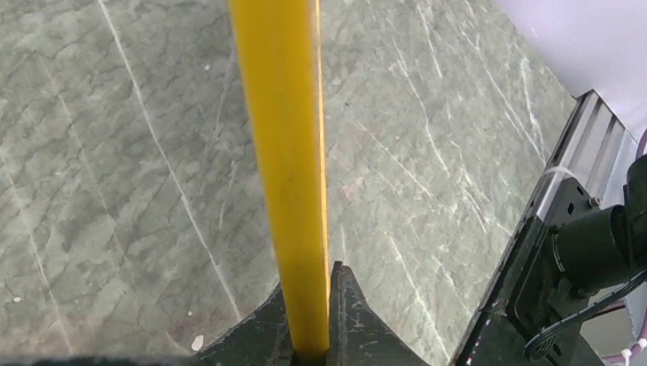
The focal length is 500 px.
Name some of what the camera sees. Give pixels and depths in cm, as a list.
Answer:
- whiteboard (281, 110): 5.2 cm

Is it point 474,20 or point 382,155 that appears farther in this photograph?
point 474,20

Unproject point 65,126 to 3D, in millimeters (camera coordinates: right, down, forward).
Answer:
(-132, -28, 262)

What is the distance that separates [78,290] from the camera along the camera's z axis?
23.1 centimetres

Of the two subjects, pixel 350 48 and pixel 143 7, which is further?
pixel 350 48

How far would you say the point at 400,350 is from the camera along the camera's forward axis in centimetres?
8.1

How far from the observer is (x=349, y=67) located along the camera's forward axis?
0.397m

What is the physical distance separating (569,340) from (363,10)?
0.326 m

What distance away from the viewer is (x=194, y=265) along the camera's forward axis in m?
0.265

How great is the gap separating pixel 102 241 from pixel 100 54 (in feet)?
0.365

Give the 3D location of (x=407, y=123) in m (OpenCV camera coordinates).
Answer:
(0.069, -0.048, 0.405)

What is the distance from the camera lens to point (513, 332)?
14.37 inches

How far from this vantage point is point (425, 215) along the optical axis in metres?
0.372

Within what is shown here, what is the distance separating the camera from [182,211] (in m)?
0.275

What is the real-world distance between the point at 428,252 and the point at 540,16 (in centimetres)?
38.9

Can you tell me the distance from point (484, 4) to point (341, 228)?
1.226 ft

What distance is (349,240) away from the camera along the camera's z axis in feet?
1.067
